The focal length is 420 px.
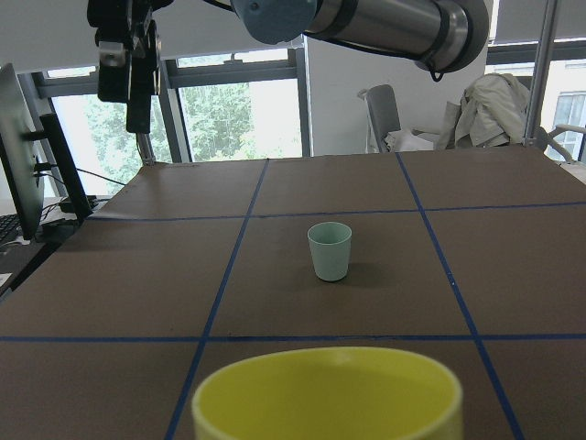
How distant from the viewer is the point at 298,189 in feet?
3.635

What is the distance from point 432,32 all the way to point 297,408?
0.477 meters

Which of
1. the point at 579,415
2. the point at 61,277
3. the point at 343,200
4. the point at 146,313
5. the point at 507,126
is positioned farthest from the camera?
the point at 507,126

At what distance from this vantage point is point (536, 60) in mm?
1162

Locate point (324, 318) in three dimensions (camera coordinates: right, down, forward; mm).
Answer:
(49, 151, 661)

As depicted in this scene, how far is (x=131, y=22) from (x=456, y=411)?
0.316 meters

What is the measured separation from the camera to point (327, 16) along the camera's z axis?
0.424 metres

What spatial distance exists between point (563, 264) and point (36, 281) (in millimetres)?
970

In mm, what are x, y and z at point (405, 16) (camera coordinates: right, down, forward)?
(123, -225, 465)

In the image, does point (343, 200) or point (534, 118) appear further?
point (534, 118)

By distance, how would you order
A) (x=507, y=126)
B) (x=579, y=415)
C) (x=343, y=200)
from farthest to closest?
(x=507, y=126)
(x=343, y=200)
(x=579, y=415)

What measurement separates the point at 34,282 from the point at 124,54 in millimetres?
674

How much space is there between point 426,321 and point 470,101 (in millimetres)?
1516

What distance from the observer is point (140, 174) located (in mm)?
1285

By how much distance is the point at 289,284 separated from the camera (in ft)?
2.451

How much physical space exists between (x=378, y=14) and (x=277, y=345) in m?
0.447

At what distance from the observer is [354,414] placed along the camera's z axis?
14.6cm

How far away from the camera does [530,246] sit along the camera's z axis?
800mm

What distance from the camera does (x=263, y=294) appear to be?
726mm

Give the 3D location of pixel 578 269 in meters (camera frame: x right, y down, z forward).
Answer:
(0.490, 0.081, 0.728)

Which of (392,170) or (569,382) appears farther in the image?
(392,170)

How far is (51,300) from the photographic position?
0.758 m

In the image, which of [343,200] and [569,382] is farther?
[343,200]
